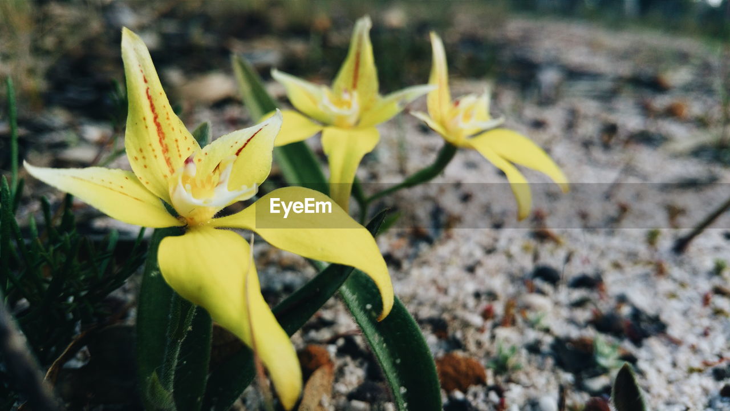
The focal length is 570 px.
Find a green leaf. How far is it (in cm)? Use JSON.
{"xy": [288, 320], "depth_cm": 7.5}
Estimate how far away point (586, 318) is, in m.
0.112
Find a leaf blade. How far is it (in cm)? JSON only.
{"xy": [284, 155], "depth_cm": 11.7}
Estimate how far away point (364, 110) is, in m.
0.098
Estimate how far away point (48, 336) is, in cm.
8.1
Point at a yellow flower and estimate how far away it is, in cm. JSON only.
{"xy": [197, 207], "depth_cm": 6.6}
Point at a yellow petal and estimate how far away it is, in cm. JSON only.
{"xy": [316, 234], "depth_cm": 6.4}
